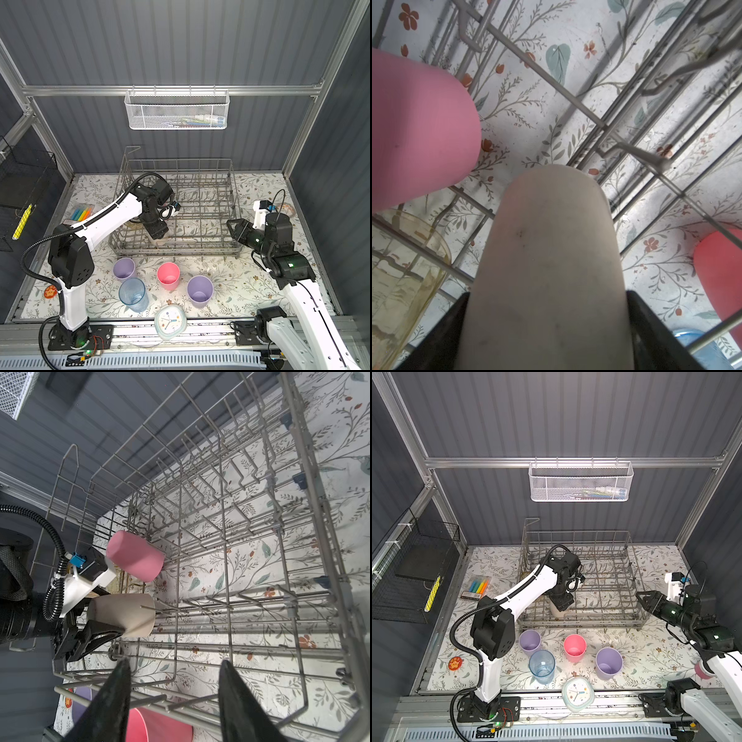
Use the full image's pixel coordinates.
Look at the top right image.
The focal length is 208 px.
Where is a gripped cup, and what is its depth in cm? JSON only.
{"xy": [549, 256], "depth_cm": 7.6}
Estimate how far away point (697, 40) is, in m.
0.154
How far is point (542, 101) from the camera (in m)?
0.177
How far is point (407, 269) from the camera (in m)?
0.138
